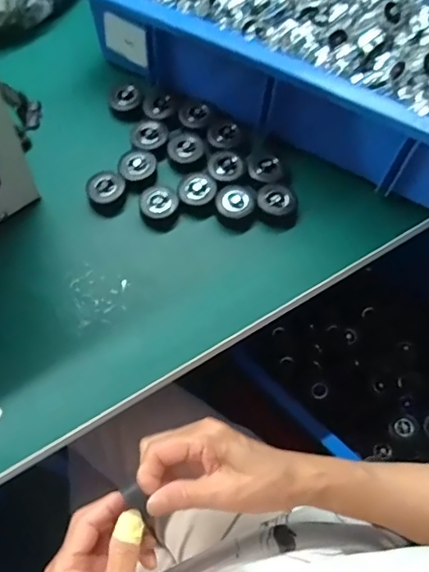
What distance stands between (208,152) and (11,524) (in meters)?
0.518

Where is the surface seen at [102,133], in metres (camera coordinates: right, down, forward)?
(-0.118, -0.153, 0.540)

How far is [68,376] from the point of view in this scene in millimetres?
445

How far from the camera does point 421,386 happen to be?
0.684 metres

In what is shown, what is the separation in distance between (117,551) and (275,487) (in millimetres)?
127

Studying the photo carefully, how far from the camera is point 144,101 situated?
1.778ft

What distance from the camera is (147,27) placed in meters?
0.499

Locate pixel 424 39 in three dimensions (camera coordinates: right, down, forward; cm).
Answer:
(16.3, -19.0, 46.3)

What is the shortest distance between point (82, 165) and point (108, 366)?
21.0cm

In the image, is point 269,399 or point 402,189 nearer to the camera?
point 402,189

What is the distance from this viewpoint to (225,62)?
1.580 feet

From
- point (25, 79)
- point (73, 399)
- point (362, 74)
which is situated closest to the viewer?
point (73, 399)

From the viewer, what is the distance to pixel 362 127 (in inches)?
18.12

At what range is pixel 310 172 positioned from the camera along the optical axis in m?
0.525

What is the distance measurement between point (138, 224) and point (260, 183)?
0.403 feet

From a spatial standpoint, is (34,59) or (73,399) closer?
(73,399)

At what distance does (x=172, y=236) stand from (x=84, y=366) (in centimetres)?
15.0

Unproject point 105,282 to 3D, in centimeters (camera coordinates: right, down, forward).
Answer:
(-10.2, -0.3, 46.2)

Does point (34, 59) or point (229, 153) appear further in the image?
point (34, 59)

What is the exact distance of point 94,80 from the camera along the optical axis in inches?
22.39

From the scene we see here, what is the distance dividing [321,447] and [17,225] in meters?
0.413

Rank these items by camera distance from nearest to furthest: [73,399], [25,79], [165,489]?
[165,489] < [73,399] < [25,79]

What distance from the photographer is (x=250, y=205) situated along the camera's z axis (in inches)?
19.16
